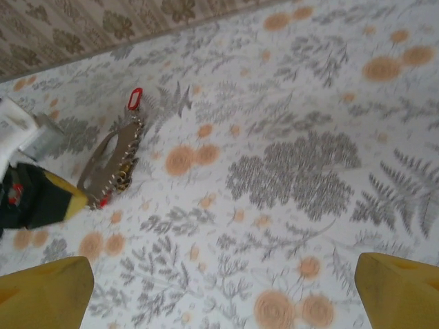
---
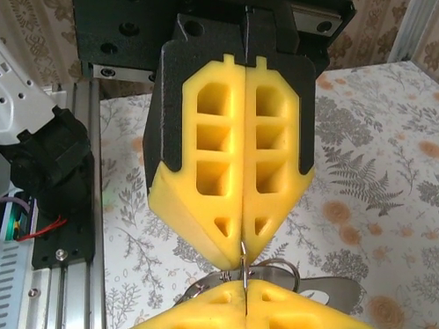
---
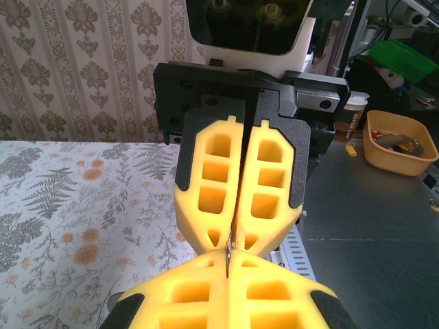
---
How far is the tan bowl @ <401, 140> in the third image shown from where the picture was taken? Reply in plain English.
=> Along the camera's viewing axis, the tan bowl @ <401, 140> in the third image shown is 31.0 in out.
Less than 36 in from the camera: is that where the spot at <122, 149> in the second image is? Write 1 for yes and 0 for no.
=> 1
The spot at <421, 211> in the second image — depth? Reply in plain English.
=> The spot at <421, 211> in the second image has a depth from the camera of 19.0 in.
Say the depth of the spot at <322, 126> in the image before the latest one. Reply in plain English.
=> The picture puts the spot at <322, 126> in the image before the latest one at a depth of 24.3 in.
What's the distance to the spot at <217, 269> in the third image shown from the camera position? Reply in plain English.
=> Seen from the camera, the spot at <217, 269> in the third image shown lies at a depth of 3.0 in.
